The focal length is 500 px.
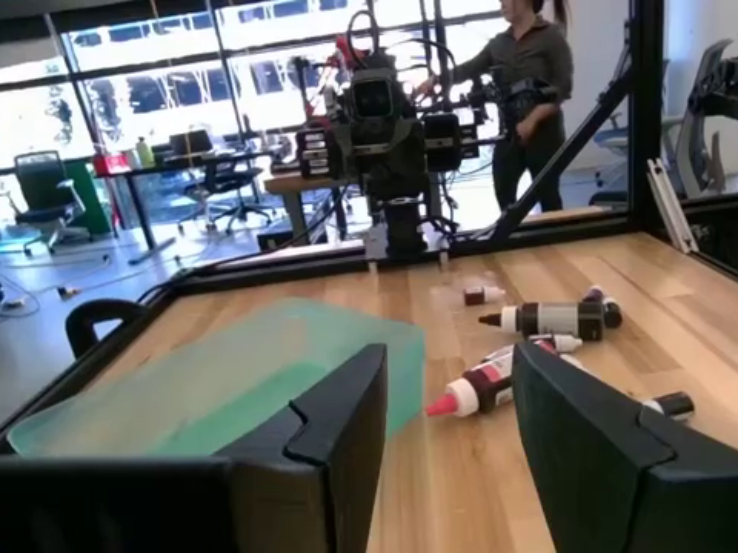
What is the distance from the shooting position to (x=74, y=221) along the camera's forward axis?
14.717 ft

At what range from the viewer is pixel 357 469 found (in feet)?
0.251

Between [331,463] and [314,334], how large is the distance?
17.68 inches

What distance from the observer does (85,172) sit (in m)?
4.371

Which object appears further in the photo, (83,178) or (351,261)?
(83,178)

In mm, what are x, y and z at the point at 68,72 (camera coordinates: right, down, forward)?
(-2384, -1623, 4140)

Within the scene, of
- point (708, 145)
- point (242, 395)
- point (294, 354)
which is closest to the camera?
point (242, 395)

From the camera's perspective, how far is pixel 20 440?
1.174 feet

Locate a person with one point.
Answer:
[532, 54]

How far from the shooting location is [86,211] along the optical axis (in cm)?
445.8

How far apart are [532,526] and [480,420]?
0.355 feet

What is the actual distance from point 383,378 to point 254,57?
4287 millimetres

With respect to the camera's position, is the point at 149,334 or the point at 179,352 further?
the point at 149,334

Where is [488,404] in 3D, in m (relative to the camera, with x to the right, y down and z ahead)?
(0.094, 0.101, 0.384)

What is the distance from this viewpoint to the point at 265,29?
12.985ft

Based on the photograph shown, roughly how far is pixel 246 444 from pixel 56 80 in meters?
5.041

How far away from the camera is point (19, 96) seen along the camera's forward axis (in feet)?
13.716

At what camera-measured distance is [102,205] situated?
4460 millimetres
